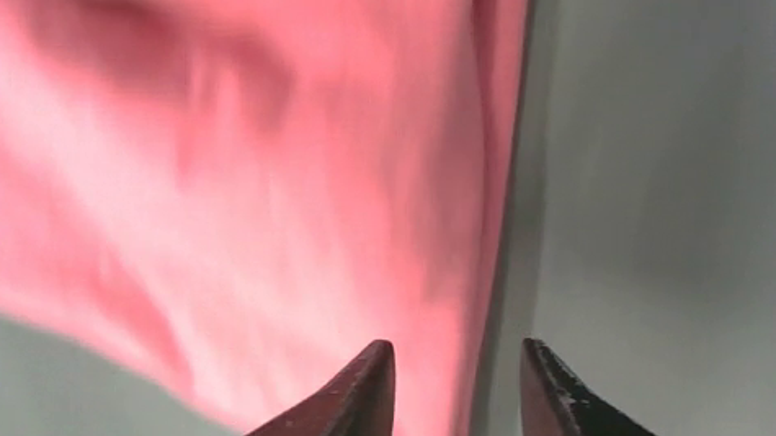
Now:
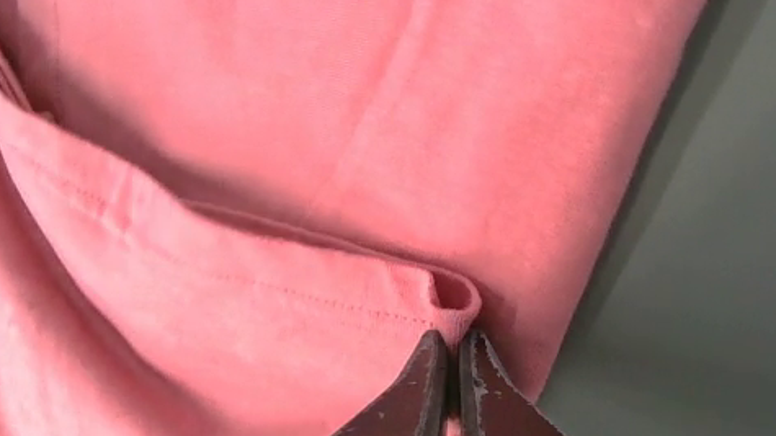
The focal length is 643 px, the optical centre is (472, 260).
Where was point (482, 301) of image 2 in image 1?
moved
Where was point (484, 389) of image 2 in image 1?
on the gripper
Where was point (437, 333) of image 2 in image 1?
moved
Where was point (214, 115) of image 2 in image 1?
out of view
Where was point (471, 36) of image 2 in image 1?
out of view
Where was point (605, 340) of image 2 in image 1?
moved
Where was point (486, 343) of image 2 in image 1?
on the gripper
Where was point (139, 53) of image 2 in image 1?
out of view
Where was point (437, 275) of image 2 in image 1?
moved
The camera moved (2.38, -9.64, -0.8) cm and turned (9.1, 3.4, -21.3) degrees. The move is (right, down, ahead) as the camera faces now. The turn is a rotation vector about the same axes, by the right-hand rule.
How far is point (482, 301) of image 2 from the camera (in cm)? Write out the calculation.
In image 1: it moved, so can't triangulate
Estimated depth ≈ 14.0 cm
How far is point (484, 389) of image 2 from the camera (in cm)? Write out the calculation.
In image 1: it moves with the camera, so can't triangulate
Estimated depth ≈ 10.8 cm
